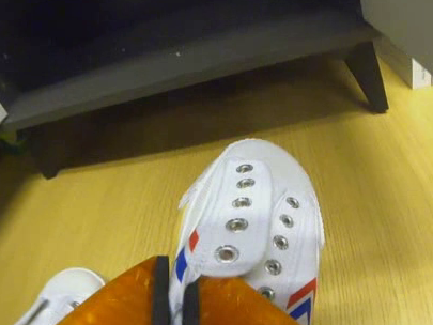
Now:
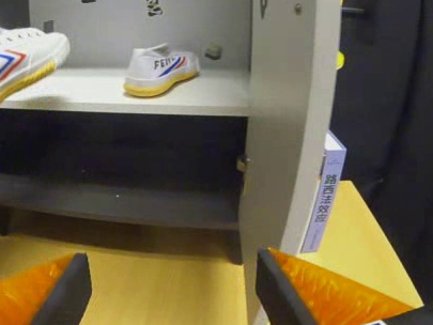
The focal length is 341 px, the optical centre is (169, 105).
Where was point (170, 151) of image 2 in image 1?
[232, 7]
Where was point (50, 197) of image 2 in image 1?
[89, 94]
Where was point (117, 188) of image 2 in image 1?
[179, 55]
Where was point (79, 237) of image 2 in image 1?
[152, 149]
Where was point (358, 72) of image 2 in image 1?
out of view
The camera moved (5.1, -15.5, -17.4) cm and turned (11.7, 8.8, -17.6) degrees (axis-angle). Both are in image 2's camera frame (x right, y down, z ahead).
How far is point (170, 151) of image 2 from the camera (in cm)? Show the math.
Same point in image 1: (232, 7)
Lens distortion: too large to triangulate
Depth by eye ≈ 73.0 cm
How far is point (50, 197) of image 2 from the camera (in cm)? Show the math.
Same point in image 1: (89, 94)
Lens distortion: too large to triangulate
Depth by eye ≈ 54.9 cm
